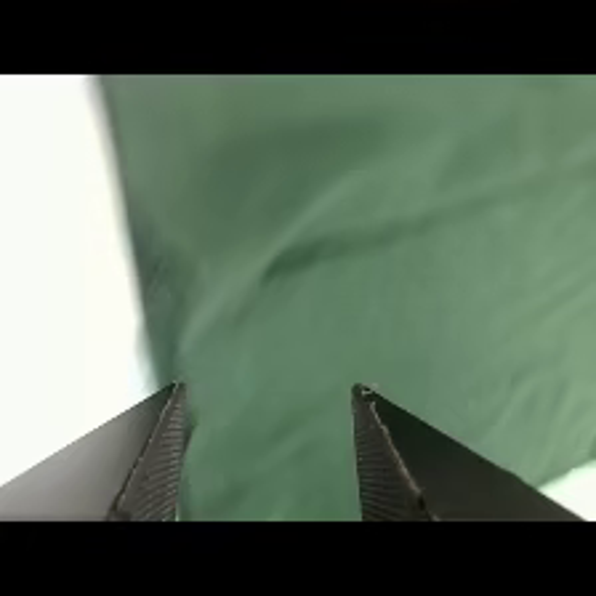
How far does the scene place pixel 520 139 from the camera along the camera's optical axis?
32.0 centimetres

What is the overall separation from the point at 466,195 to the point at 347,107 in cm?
9.0

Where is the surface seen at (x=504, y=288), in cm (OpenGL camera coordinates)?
(12.7, 1.1, -35.9)

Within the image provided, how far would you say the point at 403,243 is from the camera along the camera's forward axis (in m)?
0.304

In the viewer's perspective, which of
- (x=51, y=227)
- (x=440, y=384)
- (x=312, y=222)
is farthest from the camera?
(x=440, y=384)

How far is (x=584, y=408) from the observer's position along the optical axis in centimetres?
46.2

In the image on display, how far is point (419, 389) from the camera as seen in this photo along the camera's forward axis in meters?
0.354

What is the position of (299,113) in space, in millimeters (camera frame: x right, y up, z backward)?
(8, 76, -248)

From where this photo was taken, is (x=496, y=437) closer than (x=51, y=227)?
No

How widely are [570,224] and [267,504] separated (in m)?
0.233

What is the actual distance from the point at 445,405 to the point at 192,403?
16.7cm

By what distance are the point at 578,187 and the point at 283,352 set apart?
0.658 feet

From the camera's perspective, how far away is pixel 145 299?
244 millimetres

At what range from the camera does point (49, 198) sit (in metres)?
0.210

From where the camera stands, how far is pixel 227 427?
291 millimetres

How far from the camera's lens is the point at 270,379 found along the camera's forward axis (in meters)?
0.293

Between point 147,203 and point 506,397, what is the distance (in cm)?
27.5

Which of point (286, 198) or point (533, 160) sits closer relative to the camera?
point (286, 198)

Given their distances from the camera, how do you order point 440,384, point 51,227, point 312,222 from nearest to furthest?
1. point 51,227
2. point 312,222
3. point 440,384

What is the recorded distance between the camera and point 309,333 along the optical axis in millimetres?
295

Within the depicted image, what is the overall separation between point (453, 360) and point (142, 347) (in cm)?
18.7

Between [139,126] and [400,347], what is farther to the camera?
[400,347]

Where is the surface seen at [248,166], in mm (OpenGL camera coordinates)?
(-11, 55, -245)
